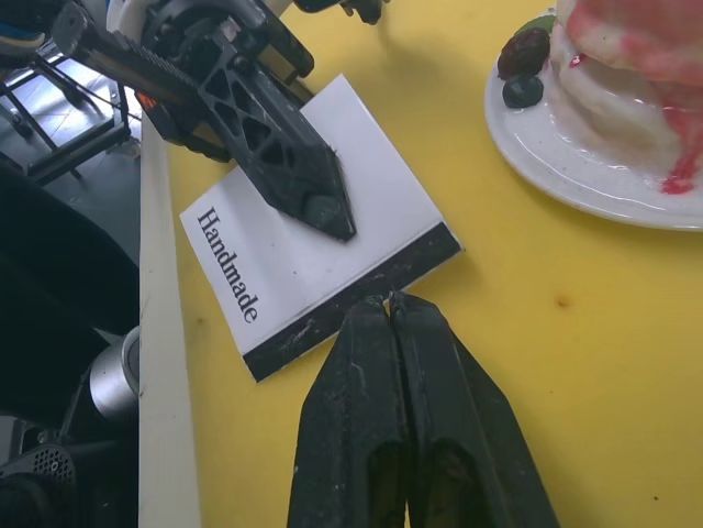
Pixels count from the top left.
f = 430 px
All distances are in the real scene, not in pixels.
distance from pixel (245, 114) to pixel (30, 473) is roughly 25.6cm
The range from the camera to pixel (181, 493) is 15.0cm.
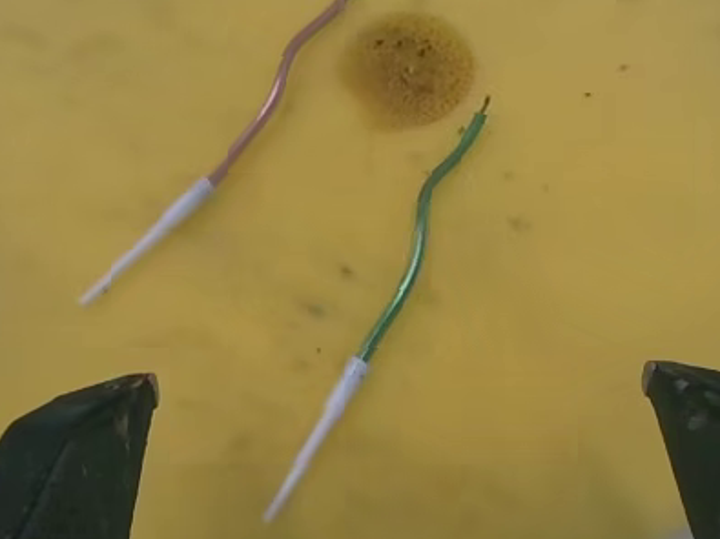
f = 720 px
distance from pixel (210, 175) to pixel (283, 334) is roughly 4.8cm
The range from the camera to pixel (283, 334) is 18.5cm.
